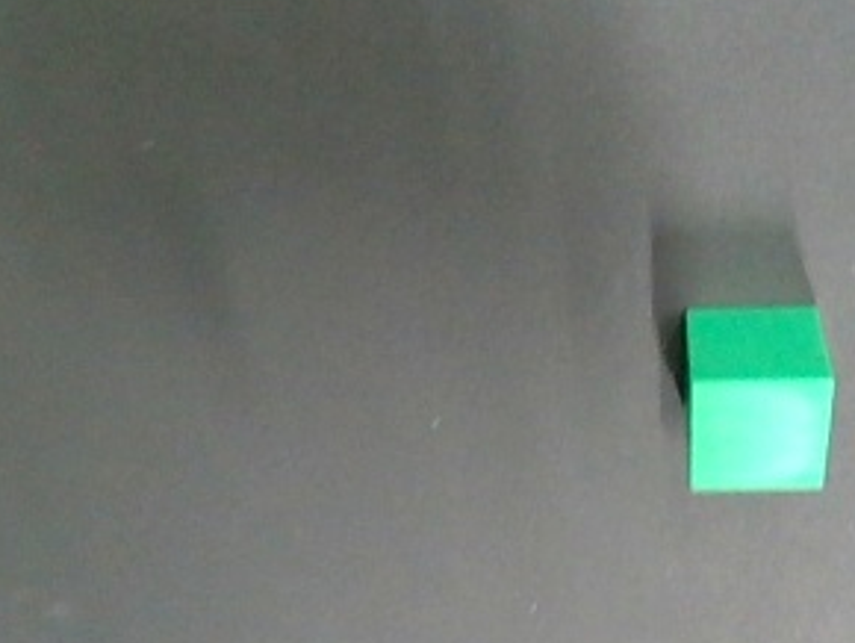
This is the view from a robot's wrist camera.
Does the green cube at (756, 355) measure wider than 20 mm across?
A) No B) Yes
-> B
please estimate depth for the green cube at (756, 355)
A) 290 mm B) 449 mm C) 695 mm D) 1076 mm
-> A
